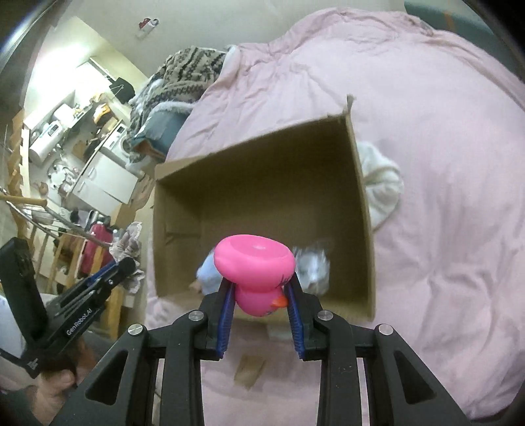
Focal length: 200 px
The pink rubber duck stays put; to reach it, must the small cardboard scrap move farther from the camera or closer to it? closer
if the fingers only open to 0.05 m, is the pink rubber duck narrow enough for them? Yes.
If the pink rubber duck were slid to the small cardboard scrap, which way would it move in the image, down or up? down
